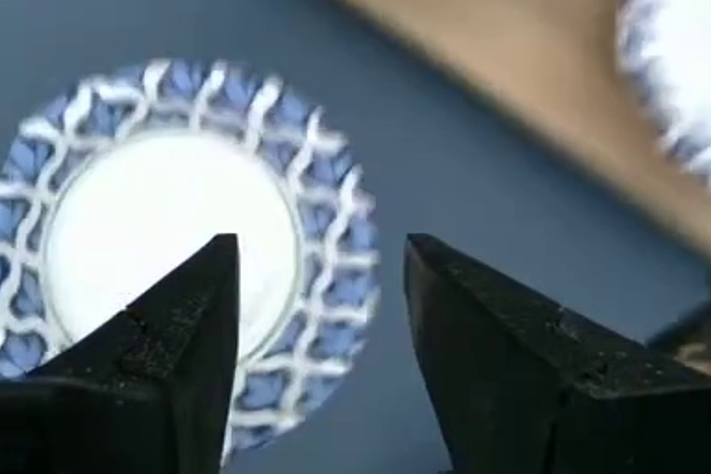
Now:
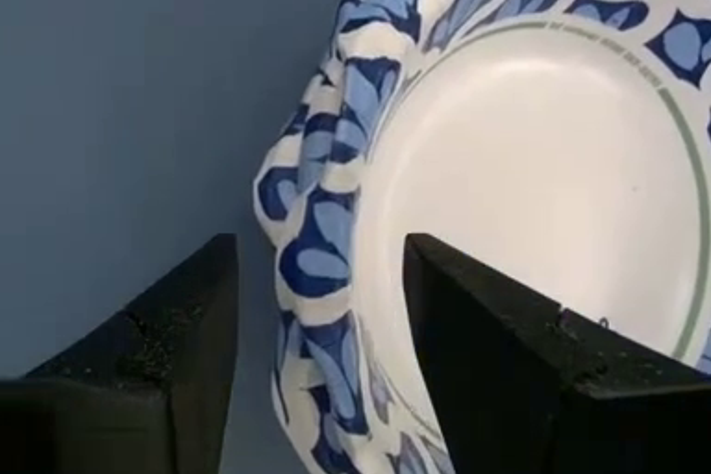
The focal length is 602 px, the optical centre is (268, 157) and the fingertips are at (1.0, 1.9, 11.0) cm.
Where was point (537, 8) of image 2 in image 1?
[180, 123]
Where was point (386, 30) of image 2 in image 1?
[44, 126]
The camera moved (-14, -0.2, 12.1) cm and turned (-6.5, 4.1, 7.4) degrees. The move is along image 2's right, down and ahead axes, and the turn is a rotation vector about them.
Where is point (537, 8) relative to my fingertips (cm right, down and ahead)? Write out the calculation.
In image 1: (180, 123)
Lens distortion: small
Corrected for the turn = (180, 123) rotated by (6.5, -4.1, -7.4) degrees = (126, 68)
Disparity in x = 126 − 537 = -411 px
Pixels from centre = 126 − 268 = -142 px
Depth = (focal length × move right − pixels from centre × move ahead) ÷ disparity = (602 × (-14) − (-142) × 12.1) ÷ (-411) = (-8428 − (-1718.2)) ÷ (-411) = -6709.8 ÷ (-411) = 16.3 cm
Right of the camera = (x − centre x) × depth ÷ focal length = (537 − 268) × 16.3 ÷ 602 = 7.3 cm
Down from the camera = (y − centre y) × depth ÷ focal length = (8 − 157) × 16.3 ÷ 602 = -4.0 cm
From the fingertips = (right, down, depth) − fingertips = (7.3, -4.0, 16.3) − (1.0, 1.9, 11.0) = (6.3, -5.9, 5.3) cm
Would closing now pinch that exact spot? no
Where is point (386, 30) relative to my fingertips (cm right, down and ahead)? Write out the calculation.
In image 1: (44, 126)
Lens distortion: small
Corrected for the turn = (44, 126) rotated by (6.5, -4.1, -7.4) degrees = (-16, 88)
Disparity in x = -16 − 386 = -402 px
Pixels from centre = -16 − 268 = -284 px
Depth = (focal length × move right − pixels from centre × move ahead) ÷ disparity = (602 × (-14) − (-284) × 12.1) ÷ (-402) = (-8428 − (-3436.4)) ÷ (-402) = -4991.6 ÷ (-402) = 12.4 cm
Right of the camera = (x − centre x) × depth ÷ focal length = (386 − 268) × 12.4 ÷ 602 = 2.4 cm
Down from the camera = (y − centre y) × depth ÷ focal length = (30 − 157) × 12.4 ÷ 602 = -2.6 cm
From the fingertips = (right, down, depth) − fingertips = (2.4, -2.6, 12.4) − (1.0, 1.9, 11.0) = (1.4, -4.5, 1.4) cm
Would closing now pinch that exact spot? no
